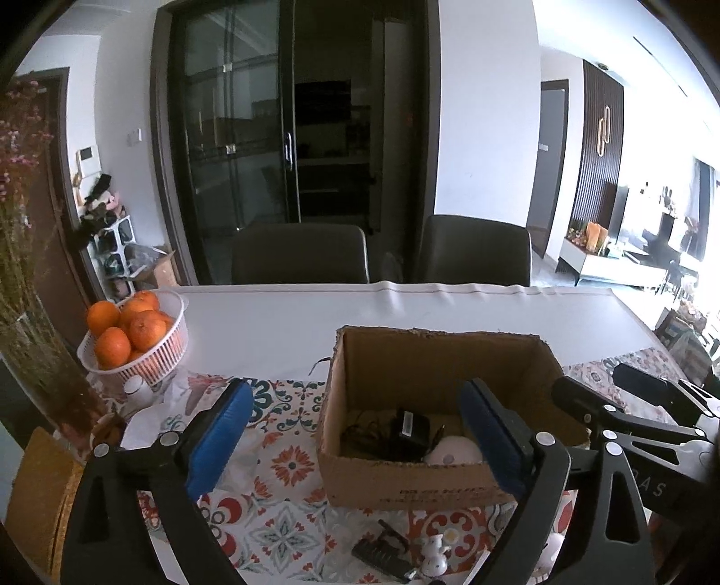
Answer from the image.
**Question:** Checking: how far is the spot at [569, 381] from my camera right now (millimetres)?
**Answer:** approx. 117 mm

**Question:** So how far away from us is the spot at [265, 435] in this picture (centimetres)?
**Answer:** approx. 33.0 cm

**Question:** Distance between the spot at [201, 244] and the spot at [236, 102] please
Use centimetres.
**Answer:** approx. 90.0 cm

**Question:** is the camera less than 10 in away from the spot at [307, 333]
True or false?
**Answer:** false

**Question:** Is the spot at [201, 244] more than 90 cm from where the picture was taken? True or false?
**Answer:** true

